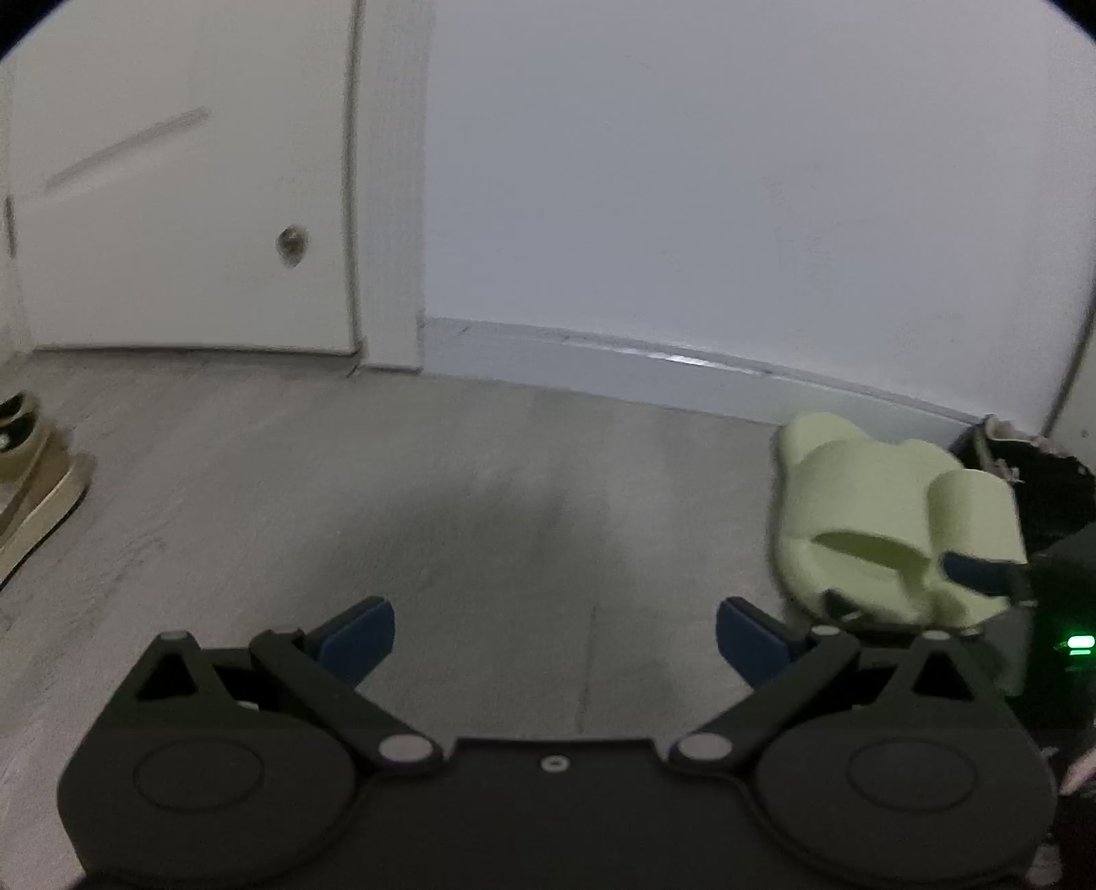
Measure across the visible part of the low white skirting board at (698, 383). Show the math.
True size ≈ 5.4 cm
Endpoints: (694, 410), (703, 352)
Size in the image = √((703 − 694)² + (410 − 352)²) = 59 px
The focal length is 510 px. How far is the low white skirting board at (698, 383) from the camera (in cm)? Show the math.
Distance = focal length × true size ÷ size in the image = 510 × 5.4 ÷ 59 = 46.7 cm
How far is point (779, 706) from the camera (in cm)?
6.5
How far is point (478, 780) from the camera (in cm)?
5.2
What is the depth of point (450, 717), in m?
0.209
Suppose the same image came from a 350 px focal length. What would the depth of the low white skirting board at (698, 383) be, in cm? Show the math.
Distance = focal length × true size ÷ size in the image = 350 × 5.4 ÷ 59 = 32.0 cm
